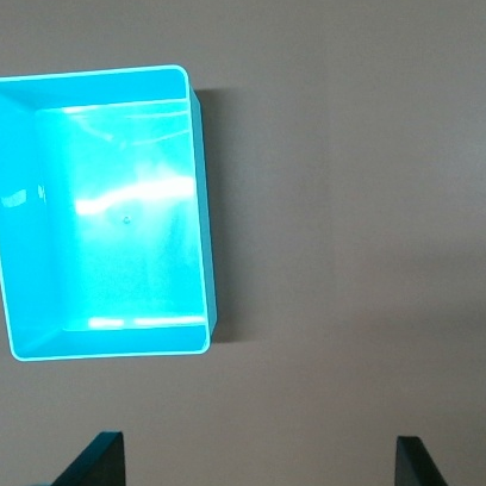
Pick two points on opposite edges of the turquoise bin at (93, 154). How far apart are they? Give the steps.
Actual size ~ 32.5 cm
Opposite edges: (84, 73), (106, 355)
Apparent size = sqrt((106 - 84)**2 + (355 - 73)**2) = 283 px
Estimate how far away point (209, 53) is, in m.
0.581
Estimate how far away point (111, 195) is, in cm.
61.3
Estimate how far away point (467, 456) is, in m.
0.661
